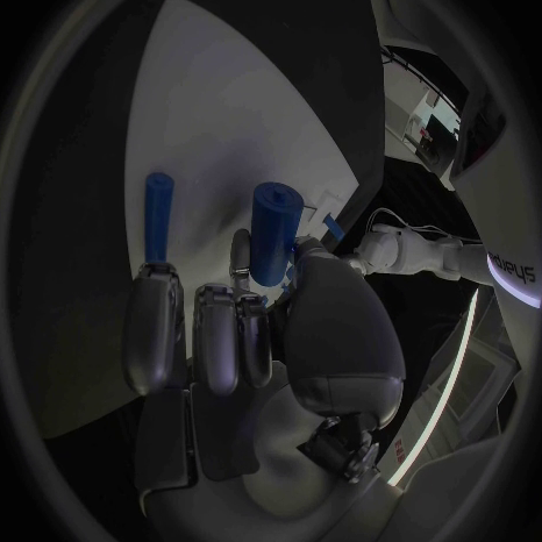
**Question:** Which one is more distant from the lens: the surface at column 205, row 128 or the surface at column 332, row 191?
**Answer:** The surface at column 332, row 191

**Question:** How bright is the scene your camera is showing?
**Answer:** Rather dim and dark

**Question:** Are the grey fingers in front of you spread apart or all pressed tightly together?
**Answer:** They are spread apart, with a clear gap beside the leftmost one.

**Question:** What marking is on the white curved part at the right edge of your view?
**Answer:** It has dark lettering that appears upside down, next to a glowing pale strip.

**Question:** How far is the point at pixel column 158, row 215 from where the picture was taken?
**Answer:** 6.3 centimeters

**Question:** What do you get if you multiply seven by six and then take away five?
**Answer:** Seven times six is 42, and taking away five leaves 37.

